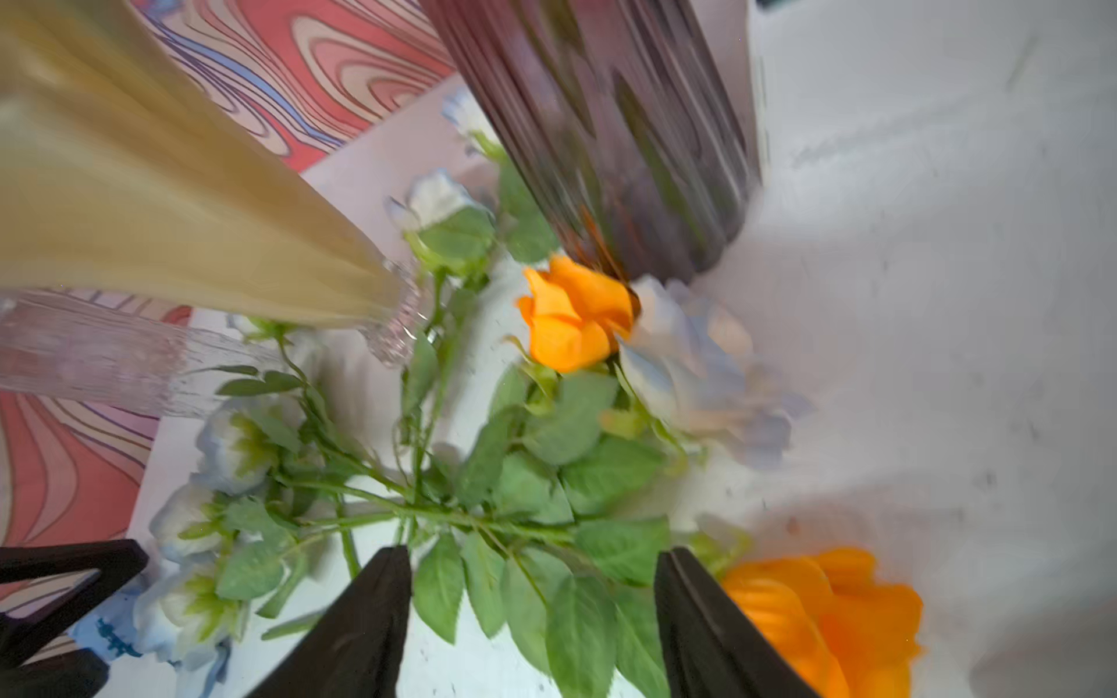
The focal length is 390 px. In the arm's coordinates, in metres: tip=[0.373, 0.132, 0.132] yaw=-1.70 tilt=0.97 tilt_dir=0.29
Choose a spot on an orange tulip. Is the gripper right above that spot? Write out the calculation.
Orange tulip: pixel (576, 313)
Going straight down, the gripper lands at: (649, 549)
Gap right in the picture: about -0.021 m
Gap up in the picture: about 0.101 m
Picture right, in the arm's axes = (cos(yaw), sin(yaw)) = (cos(-1.70), sin(-1.70)) = (-0.129, -0.992)
Picture up, in the arm's axes = (-sin(yaw), cos(yaw)) = (0.992, -0.129)
Move = gap right * picture right + gap up * picture up = -0.021 * (-0.129, -0.992) + 0.101 * (0.992, -0.129) = (0.103, 0.008) m
Target = tip + move = (0.373, 0.132) + (0.103, 0.008) = (0.476, 0.140) m
Length of the move = sqrt(0.103^2 + 0.008^2) = 0.103 m
Lined up (within 0.02 m)? 0.103 >= 0.02, so no
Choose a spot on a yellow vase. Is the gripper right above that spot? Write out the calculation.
Yellow vase: pixel (149, 202)
Going straight down, the gripper lands at: (649, 549)
Gap right in the picture: about -0.154 m
Gap up in the picture: about 0.123 m
Picture right, in the arm's axes = (cos(yaw), sin(yaw)) = (cos(-1.70), sin(-1.70)) = (-0.129, -0.992)
Picture up, in the arm's axes = (-sin(yaw), cos(yaw)) = (0.992, -0.129)
Move = gap right * picture right + gap up * picture up = -0.154 * (-0.129, -0.992) + 0.123 * (0.992, -0.129) = (0.142, 0.137) m
Target = tip + move = (0.373, 0.132) + (0.142, 0.137) = (0.515, 0.269) m
Length of the move = sqrt(0.142^2 + 0.137^2) = 0.197 m
Lined up (within 0.02 m)? 0.197 >= 0.02, so no
